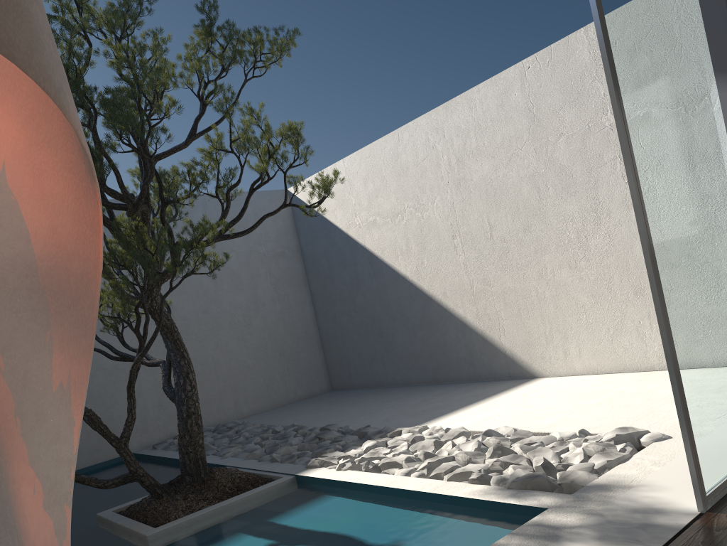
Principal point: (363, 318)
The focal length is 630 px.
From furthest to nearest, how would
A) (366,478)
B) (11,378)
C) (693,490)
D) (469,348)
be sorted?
(469,348), (366,478), (693,490), (11,378)

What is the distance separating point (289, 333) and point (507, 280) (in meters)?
3.27

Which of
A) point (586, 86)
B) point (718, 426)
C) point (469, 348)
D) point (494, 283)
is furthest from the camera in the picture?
point (469, 348)

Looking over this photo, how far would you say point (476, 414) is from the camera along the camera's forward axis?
481 centimetres

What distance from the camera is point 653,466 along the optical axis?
2.83 m

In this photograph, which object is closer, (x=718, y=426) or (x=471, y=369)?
(x=718, y=426)

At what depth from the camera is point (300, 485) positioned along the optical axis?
13.3 feet

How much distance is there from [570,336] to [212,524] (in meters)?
3.43

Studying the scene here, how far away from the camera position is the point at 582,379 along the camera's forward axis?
5.28 metres

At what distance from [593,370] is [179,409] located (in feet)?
11.2

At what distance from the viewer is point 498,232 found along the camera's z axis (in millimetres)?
5882

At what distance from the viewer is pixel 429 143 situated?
634 centimetres

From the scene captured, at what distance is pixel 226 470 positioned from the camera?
4.31 meters

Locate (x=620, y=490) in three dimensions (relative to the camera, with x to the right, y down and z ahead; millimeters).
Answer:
(1072, 717, 2615)

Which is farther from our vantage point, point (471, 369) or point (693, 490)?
point (471, 369)

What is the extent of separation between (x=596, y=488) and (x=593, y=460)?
1.10ft

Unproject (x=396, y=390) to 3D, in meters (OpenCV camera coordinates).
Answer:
(0.37, 0.81, 7.05)

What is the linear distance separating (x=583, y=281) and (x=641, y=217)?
3208 millimetres

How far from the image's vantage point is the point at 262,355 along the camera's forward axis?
7851 millimetres

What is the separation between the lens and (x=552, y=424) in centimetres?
397

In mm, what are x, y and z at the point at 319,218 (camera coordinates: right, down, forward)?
(-553, -1265, 7951)

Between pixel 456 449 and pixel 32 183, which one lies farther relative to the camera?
pixel 456 449

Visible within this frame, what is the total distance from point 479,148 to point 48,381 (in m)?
5.91
